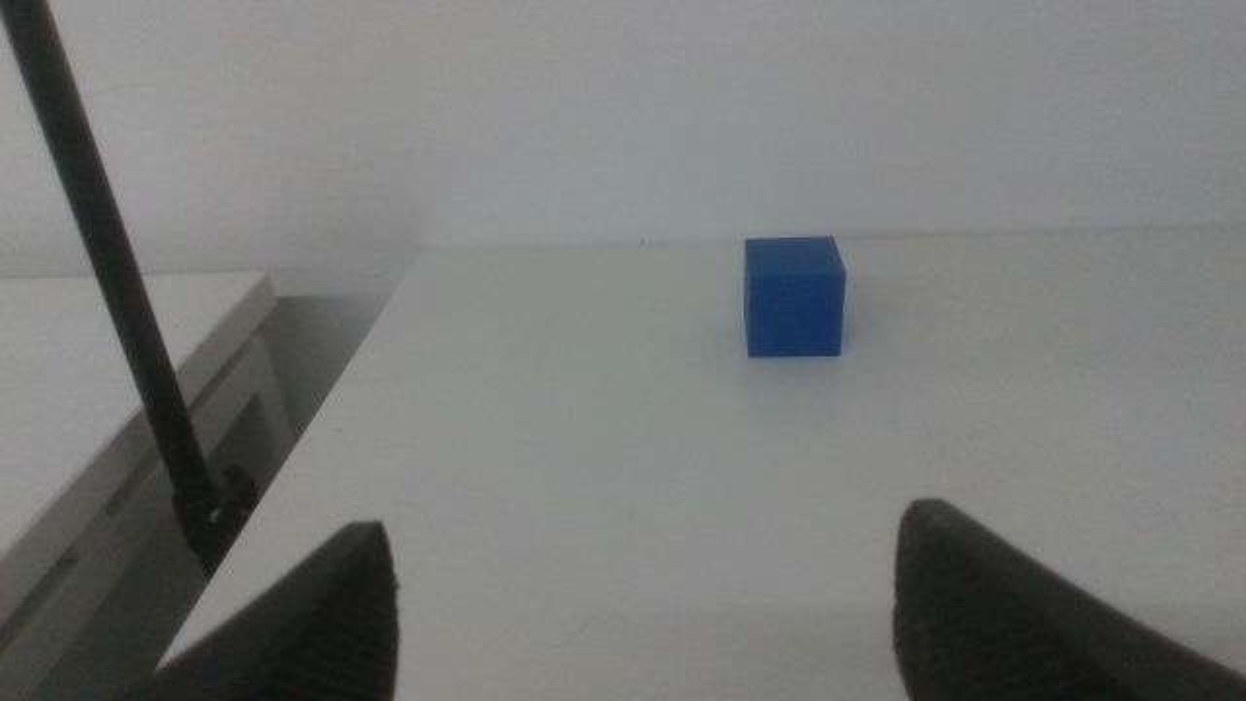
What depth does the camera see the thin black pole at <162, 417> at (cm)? Approximately 44.3 centimeters.
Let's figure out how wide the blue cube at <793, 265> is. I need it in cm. Around 5.0 centimeters, I'd say.
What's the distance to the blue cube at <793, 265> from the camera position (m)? It's roughly 0.457 meters from the lens.
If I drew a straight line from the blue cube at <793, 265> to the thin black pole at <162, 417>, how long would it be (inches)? That's roughly 12.9 inches.
